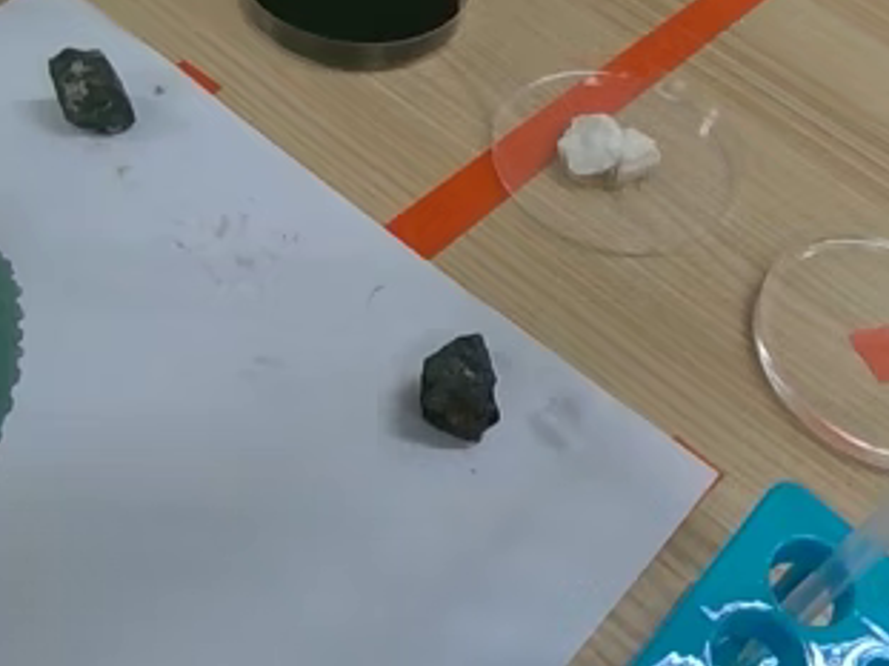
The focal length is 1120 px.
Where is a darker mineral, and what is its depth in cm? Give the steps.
Pixel: (458, 404)
Endpoints: (460, 338), (460, 438)
Size in the image = 438 - 338 = 100 px
True size ~ 2.9 cm
Depth = focal length * true size / size in the image = 1120 * 2.9 / 100 = 32.5 cm
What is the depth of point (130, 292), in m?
0.335
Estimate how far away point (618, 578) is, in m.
0.308
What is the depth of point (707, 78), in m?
0.450
